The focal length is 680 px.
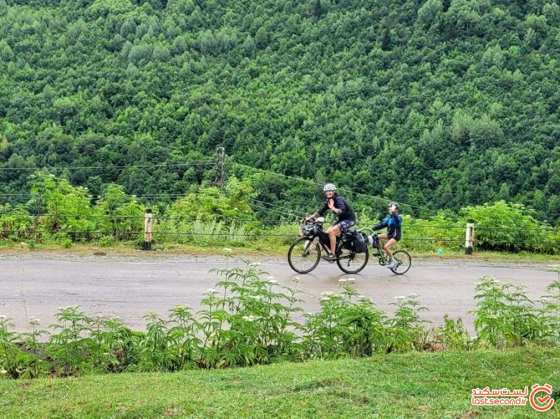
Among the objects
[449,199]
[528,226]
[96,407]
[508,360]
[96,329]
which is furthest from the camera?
[449,199]

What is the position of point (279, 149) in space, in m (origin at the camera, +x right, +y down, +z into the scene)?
(-0.03, -6.11, 69.00)

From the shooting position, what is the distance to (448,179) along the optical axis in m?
60.2

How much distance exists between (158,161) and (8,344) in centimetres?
5045

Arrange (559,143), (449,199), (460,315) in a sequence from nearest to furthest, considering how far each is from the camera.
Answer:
(460,315)
(449,199)
(559,143)

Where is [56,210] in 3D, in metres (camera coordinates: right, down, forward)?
(-5.82, 0.02, 17.66)

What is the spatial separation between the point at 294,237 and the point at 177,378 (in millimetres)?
12470

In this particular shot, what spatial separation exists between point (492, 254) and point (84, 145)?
45.4m

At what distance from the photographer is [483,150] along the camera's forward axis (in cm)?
6744

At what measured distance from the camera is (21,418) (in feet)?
17.8

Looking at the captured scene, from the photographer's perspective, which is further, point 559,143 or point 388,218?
point 559,143

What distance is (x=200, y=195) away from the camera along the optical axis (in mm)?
21062

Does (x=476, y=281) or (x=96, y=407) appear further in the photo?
(x=476, y=281)

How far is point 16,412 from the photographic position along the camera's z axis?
5570 millimetres

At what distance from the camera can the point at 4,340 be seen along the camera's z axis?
6.98m

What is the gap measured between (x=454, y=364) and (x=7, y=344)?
4.58m

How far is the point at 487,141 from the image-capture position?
228 ft

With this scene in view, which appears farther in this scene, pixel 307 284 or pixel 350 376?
pixel 307 284

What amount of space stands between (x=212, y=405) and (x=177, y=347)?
1.53m

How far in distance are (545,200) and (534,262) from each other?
33386 millimetres

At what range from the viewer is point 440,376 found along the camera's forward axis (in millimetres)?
6535

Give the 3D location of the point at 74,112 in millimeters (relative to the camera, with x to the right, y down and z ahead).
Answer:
(-21784, -10350, 72062)

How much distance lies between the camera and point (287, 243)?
60.6ft
